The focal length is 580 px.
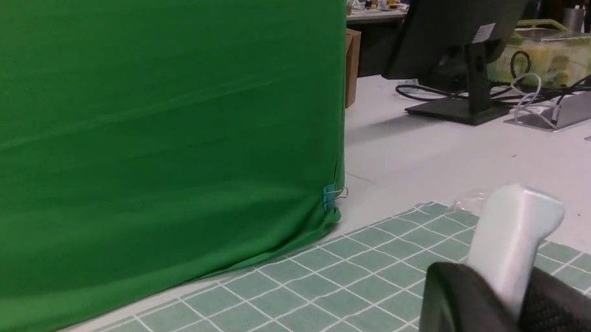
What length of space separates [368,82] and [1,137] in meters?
1.39

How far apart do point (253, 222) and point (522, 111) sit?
91.8 centimetres

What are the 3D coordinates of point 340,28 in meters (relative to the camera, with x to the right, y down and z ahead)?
(0.051, -0.157, 0.668)

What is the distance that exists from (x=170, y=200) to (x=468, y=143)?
0.73m

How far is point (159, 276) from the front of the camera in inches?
21.98

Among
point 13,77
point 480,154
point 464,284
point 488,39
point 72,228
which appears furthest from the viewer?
point 488,39

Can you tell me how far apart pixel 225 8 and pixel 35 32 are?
18.1 centimetres

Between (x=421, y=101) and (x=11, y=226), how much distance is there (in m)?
1.19

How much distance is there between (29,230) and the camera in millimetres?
461

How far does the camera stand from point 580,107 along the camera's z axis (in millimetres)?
1354

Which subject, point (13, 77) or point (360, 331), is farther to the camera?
point (360, 331)

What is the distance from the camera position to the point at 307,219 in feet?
2.32

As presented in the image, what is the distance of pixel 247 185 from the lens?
627 mm

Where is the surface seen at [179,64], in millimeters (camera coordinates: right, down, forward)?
(-106, -93, 529)

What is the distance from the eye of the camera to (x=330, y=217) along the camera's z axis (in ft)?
2.37

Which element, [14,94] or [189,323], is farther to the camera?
[189,323]

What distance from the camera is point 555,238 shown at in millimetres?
735

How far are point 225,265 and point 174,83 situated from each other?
8.03 inches

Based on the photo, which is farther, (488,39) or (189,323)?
(488,39)

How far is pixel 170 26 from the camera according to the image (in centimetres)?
51.2

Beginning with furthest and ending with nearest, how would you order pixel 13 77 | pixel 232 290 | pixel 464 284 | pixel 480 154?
pixel 480 154 → pixel 232 290 → pixel 13 77 → pixel 464 284

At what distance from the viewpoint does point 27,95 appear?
0.44 metres

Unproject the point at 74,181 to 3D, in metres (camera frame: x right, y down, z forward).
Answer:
(-0.186, 0.013, 0.482)
